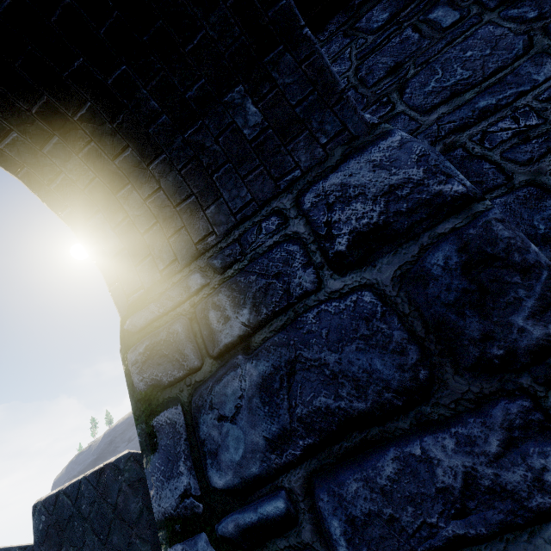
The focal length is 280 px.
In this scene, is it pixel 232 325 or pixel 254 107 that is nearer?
pixel 232 325

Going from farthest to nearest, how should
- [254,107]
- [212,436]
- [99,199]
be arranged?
1. [99,199]
2. [254,107]
3. [212,436]

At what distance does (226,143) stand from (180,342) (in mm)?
1327

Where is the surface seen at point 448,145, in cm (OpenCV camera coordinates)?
(184, -138, 292)

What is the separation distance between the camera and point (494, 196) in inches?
104

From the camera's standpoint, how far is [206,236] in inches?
72.7

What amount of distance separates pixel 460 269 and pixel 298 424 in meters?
1.04

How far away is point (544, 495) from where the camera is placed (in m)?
0.96

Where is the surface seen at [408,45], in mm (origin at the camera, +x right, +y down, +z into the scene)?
(1628, -2818, 3371)

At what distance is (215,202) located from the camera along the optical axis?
1853 mm

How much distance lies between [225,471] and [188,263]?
123 centimetres

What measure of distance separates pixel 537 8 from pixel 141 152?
4242 millimetres

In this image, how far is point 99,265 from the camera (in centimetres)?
214

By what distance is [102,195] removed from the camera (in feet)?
6.66

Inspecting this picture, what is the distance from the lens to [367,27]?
12.1 feet

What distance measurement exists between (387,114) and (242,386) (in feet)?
11.3

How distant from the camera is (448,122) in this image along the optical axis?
2.97 metres

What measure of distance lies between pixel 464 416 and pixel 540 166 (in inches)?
107

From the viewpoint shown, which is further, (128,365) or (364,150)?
(128,365)

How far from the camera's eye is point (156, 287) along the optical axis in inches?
76.2

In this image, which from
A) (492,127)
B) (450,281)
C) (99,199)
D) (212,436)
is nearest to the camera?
(450,281)

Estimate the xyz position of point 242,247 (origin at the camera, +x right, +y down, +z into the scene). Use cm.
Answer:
(-21, -17, 172)

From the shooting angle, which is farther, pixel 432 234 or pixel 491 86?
pixel 491 86
